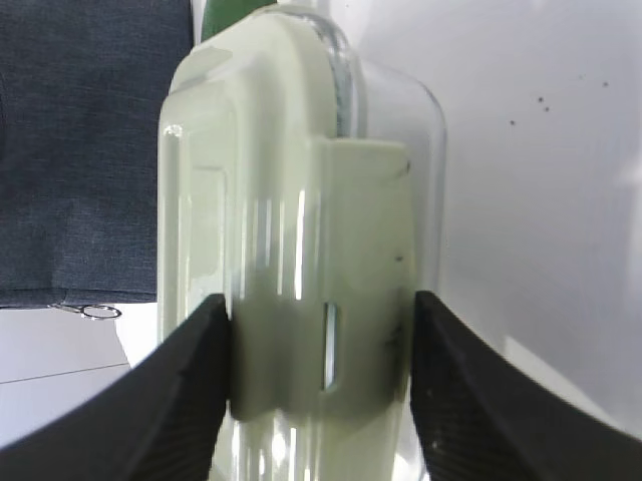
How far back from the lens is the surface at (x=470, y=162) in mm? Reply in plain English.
The surface at (x=470, y=162) lies at roughly 128 millimeters from the camera.
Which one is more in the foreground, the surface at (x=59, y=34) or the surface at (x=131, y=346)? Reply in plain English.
Of the surface at (x=131, y=346) and the surface at (x=59, y=34), the one nearer the lens is the surface at (x=59, y=34).
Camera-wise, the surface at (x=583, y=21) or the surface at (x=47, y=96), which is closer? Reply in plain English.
Depth-wise, of the surface at (x=583, y=21) and the surface at (x=47, y=96), the nearer is the surface at (x=583, y=21).
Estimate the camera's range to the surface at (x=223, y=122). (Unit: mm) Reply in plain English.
The surface at (x=223, y=122) sits 117 millimeters from the camera.
